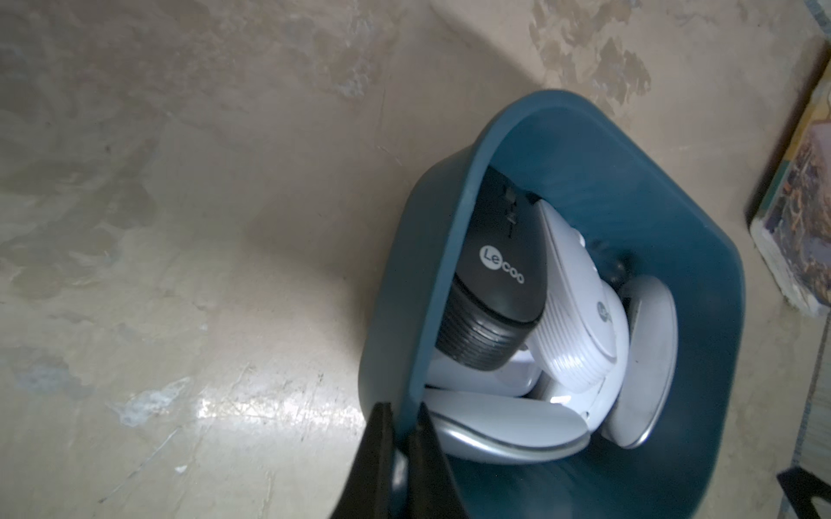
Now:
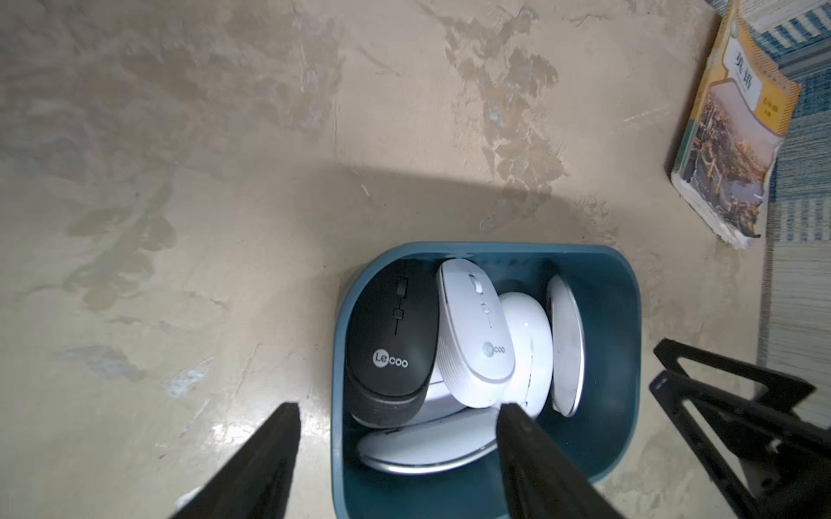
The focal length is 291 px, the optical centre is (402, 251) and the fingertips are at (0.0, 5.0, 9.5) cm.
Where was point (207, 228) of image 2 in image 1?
[200, 207]
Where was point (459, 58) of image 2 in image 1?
[544, 39]
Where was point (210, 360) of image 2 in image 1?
[183, 381]
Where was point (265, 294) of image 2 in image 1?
[265, 304]
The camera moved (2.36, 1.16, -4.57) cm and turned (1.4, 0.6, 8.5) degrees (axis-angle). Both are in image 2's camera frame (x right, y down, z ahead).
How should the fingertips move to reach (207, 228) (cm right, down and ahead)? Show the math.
Same point in image 1: (200, 207)
Lens distortion: small
Corrected for the turn = (200, 207) rotated by (-1.4, -0.6, -8.5) degrees = (192, 245)
Disparity in y = 245 - 228 = 17 px
Pixels from centre = 245 - 251 = -6 px
Depth = (focal length * move down - pixels from centre * move ahead) / disparity = (291 * 1.16 - (-6) * (-4.57)) / 17 = (337.56 - 27.42) / 17 = 310.14 / 17 = 18.2 cm
Right of the camera = (x - centre x) * depth / focal length = (207 - 402) * 18.2 / 291 = -12.2 cm
Down from the camera = (y - centre y) * depth / focal length = (228 - 251) * 18.2 / 291 = -1.4 cm
Offset = (right, down, depth) - fingertips = (-12.2, -1.4, 18.2) - (0.0, 5.0, 9.5) = (-12.2, -6.4, 8.7) cm
If I closed now, would that point be between the fingertips? no
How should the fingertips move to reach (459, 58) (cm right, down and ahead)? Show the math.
Same point in image 1: (544, 39)
Lens distortion: small
Corrected for the turn = (544, 39) rotated by (-1.4, -0.6, -8.5) degrees = (506, 33)
Disparity in x = 506 - 459 = 47 px
Pixels from centre = 506 - 402 = 104 px
Depth = (focal length * move right - pixels from centre * move ahead) / disparity = (291 * 2.36 - 104 * (-4.57)) / 47 = (686.76 - (-475.28)) / 47 = 1162.04 / 47 = 24.7 cm
Right of the camera ≈ 4.9 cm
Down from the camera ≈ -15.4 cm
Offset = (right, down, depth) - fingertips = (4.9, -15.4, 24.7) - (0.0, 5.0, 9.5) = (4.9, -20.4, 15.2) cm
If I closed now, would that point be between the fingertips? no
